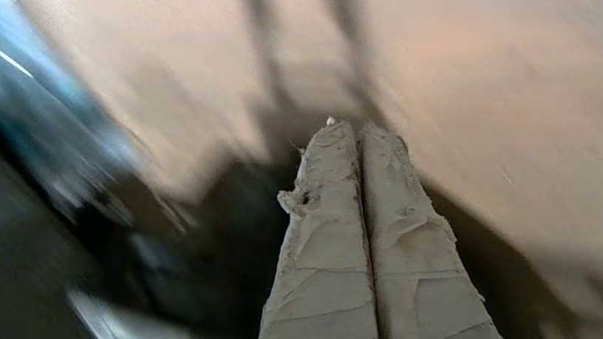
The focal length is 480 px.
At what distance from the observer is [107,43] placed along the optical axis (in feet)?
1.874

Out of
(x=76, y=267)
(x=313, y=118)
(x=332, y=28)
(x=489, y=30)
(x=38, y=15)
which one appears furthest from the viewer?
(x=76, y=267)

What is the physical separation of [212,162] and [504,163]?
37.4 cm

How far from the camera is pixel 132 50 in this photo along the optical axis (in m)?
0.563

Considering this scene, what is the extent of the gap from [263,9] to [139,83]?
9.11 inches

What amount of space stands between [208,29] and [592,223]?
0.428m

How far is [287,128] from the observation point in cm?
54.3

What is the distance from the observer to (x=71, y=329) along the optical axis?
0.799 meters

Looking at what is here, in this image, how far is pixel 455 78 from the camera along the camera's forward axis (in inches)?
16.12

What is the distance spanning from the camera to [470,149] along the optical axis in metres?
0.457

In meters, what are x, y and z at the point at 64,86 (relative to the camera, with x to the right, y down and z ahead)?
(-0.314, -0.109, 0.637)

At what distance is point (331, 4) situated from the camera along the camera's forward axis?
1.346 feet

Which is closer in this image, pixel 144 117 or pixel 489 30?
pixel 489 30

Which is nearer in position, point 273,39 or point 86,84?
point 273,39

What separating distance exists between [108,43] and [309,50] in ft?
0.874

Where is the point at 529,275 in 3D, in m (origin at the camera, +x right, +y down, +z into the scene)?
(0.264, 0.124, 0.544)

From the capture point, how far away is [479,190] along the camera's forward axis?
48.7 cm

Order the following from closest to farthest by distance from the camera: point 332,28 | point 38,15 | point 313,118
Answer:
point 332,28
point 313,118
point 38,15

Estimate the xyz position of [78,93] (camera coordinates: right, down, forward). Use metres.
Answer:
(-0.300, -0.101, 0.647)

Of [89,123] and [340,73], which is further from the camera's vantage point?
[89,123]

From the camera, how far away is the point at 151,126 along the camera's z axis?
0.656 meters

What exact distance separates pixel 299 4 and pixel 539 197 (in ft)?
0.970

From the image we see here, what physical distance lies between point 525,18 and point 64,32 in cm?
52.4
